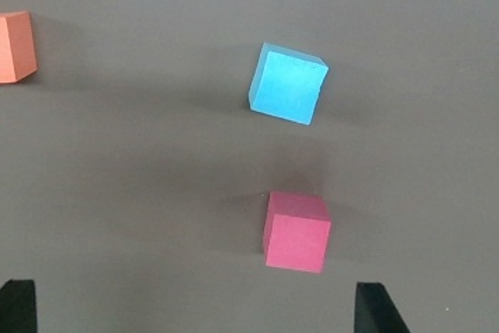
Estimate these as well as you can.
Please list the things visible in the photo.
Blue cube, pink cube, orange cube, black gripper fingers
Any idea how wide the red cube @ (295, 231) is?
Roughly 0.067 meters
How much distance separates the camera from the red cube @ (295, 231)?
Roughly 0.550 meters
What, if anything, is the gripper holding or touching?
The gripper is not holding or touching any object.
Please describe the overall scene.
Three plain cubes, one blue, one pink and one orange, rest apart from one another on a grey surface. The orange cube is cut off by the left edge of the photo. Two black gripper fingers are visible along the bottom edge.
